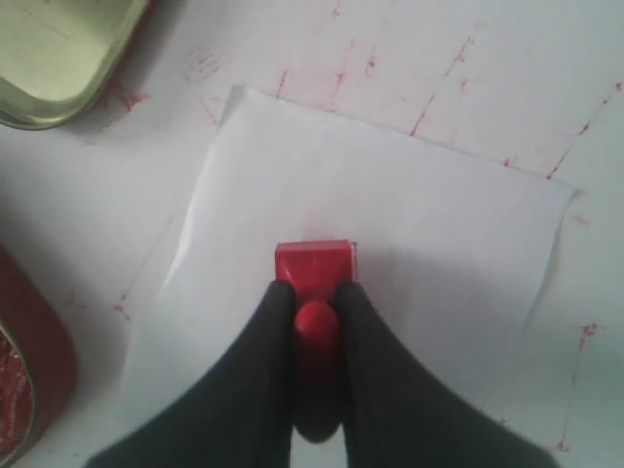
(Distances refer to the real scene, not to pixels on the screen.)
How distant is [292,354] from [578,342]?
4.10 inches

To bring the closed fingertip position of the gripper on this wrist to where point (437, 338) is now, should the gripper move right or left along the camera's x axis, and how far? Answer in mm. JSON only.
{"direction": "right", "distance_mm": 41}

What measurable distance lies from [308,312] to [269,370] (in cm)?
2.2

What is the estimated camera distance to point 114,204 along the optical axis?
0.545ft

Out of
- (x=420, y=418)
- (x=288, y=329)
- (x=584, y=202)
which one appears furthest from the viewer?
(x=584, y=202)

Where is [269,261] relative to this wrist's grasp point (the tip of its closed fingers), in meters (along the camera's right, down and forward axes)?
(-0.013, -0.015, 0.040)

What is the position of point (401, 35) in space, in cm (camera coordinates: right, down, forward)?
(2.9, -5.6, 15.3)

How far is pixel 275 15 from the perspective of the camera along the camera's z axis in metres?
0.157

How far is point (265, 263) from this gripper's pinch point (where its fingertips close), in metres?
0.045

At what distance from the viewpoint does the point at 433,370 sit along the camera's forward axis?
15.3cm

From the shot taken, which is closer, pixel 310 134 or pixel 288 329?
pixel 288 329

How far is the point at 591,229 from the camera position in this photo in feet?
0.484

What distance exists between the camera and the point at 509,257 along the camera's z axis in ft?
0.493

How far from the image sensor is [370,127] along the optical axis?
0.155 meters

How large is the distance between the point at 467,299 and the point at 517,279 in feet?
0.053

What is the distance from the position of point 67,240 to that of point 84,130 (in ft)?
0.127

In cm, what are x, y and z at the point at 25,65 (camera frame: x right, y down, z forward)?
(-9.8, -5.1, 16.7)

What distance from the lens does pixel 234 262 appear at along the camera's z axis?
16.2 centimetres

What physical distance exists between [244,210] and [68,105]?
69 mm

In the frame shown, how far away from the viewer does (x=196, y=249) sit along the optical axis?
6.43 inches

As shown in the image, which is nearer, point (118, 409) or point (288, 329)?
point (288, 329)

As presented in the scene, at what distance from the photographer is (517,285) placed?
15.0cm

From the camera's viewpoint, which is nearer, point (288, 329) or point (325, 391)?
point (325, 391)

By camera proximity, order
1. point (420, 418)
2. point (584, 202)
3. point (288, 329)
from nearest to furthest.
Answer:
point (420, 418) < point (288, 329) < point (584, 202)

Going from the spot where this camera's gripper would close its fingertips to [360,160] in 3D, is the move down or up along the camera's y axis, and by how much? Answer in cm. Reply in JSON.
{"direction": "up", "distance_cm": 4.9}

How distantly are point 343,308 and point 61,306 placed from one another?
0.115 metres

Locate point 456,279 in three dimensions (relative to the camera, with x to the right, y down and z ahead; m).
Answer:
(0.046, 0.021, 0.152)
